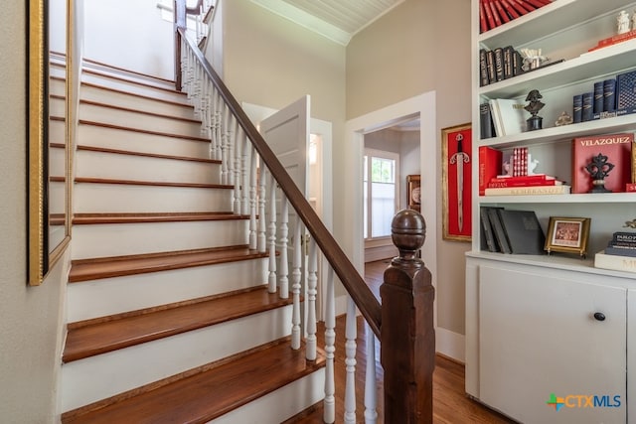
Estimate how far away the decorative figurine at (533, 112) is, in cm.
162.3
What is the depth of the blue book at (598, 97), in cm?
139.6
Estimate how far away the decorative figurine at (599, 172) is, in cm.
140.2
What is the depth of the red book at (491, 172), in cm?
175.4
